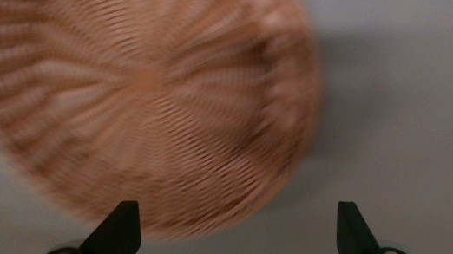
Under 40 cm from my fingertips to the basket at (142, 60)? Yes
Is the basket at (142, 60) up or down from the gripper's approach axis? Up
